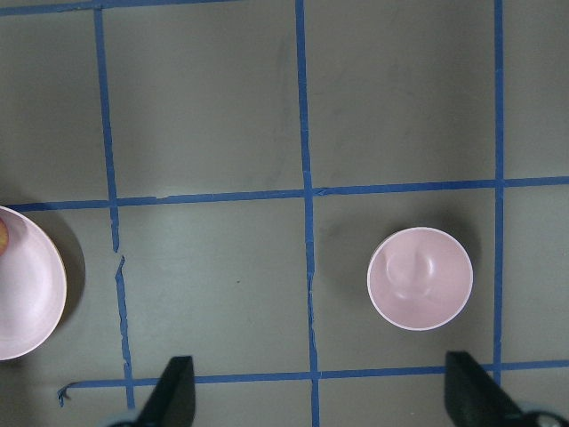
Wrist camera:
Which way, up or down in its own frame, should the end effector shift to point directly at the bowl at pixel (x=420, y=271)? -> Down
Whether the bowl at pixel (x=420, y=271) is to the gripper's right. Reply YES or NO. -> YES
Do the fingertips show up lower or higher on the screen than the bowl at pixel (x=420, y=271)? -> Lower
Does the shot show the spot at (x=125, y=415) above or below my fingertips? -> Below
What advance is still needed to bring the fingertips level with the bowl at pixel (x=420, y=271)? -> About 0.363 meters
